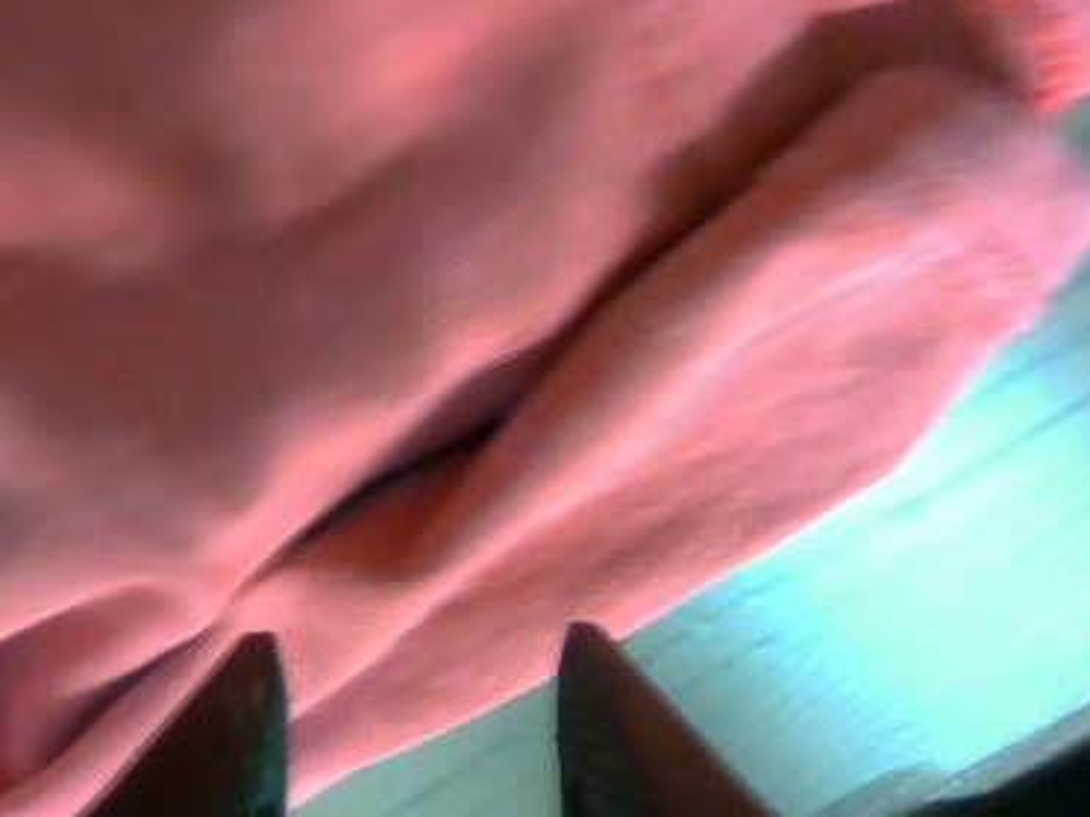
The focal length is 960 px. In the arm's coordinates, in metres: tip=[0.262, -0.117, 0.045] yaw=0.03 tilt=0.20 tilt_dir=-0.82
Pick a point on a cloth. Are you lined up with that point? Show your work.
Cloth: pixel (374, 221)
Going straight down, the gripper lands at: (369, 411)
Gap right in the image ≈ 0.002 m
Gap up in the image ≈ 0.027 m
Image right, in the arm's axes = (cos(yaw), sin(yaw)) = (cos(0.03), sin(0.03)) = (1.000, 0.030)
Image up, in the arm's axes = (-sin(yaw), cos(yaw)) = (-0.030, 1.000)
Move = gap right × image right + gap up × image up = 0.002 × (1.000, 0.030) + 0.027 × (-0.030, 1.000) = (0.001, 0.027) m
Target = tip + move = (0.262, -0.117) + (0.001, 0.027) = (0.263, -0.090) m
Length of the move = √(0.001² + 0.027²) = 0.027 m
Lined up (within 0.02 m)? 0.027 ≥ 0.02, so no
